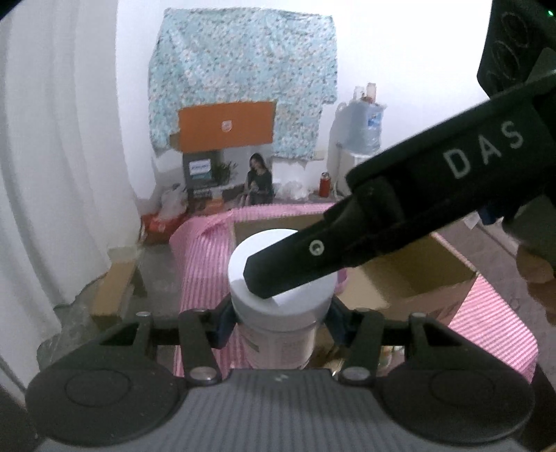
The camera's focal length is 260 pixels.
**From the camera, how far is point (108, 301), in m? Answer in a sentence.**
The depth of point (108, 301) is 0.758m.

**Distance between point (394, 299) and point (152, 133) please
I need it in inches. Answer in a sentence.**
Between point (394, 299) and point (152, 133), the distance is 72.6in.

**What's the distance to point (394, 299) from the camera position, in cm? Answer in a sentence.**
In this image, the depth of point (394, 299) is roughly 40.9cm.

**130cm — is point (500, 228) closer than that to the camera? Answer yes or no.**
Yes.

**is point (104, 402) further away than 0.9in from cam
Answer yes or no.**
Yes.

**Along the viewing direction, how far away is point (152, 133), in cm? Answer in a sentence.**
The depth of point (152, 133) is 160.0cm.

